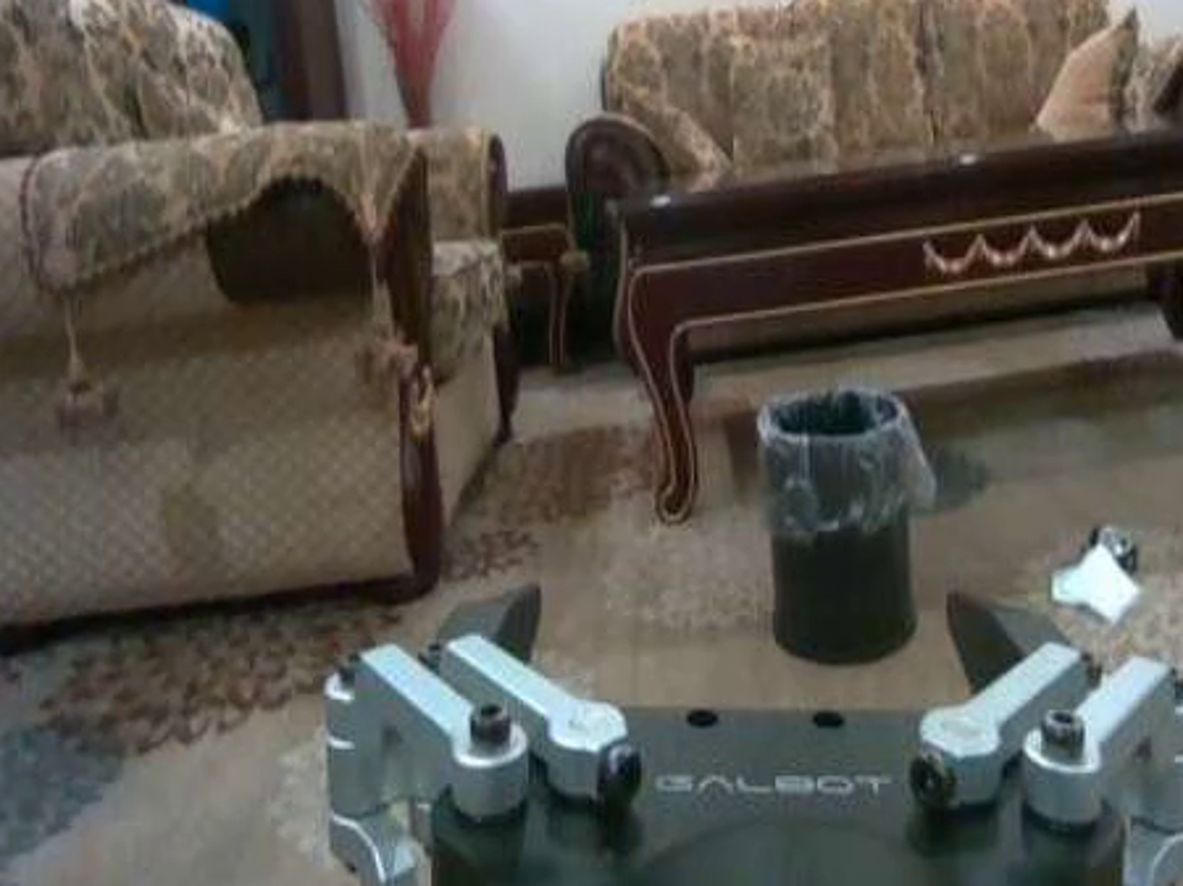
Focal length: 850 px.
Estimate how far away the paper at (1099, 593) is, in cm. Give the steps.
Real size ≈ 10.2 cm
Opposite edges: (1071, 565), (1121, 615)
Apparent size = √((1121 - 1071)² + (615 - 565)²) = 71 px
Depth = focal length · real size / apparent size = 850 · 10.2 / 71 = 122.1 cm
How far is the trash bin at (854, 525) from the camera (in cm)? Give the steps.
Real size ≈ 19.7 cm
Opposite edges: (771, 532), (907, 521)
Apparent size = √((907 - 771)² + (532 - 521)²) = 136 px
Depth = focal length · real size / apparent size = 850 · 19.7 / 136 = 123.1 cm
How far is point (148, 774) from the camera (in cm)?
118.2
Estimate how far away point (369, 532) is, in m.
1.507
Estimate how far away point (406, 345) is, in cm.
142.7
